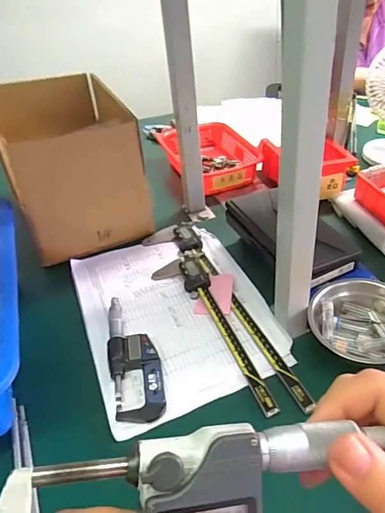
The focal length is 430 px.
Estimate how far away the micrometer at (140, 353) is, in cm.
50.5
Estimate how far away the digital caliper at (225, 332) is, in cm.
55.4
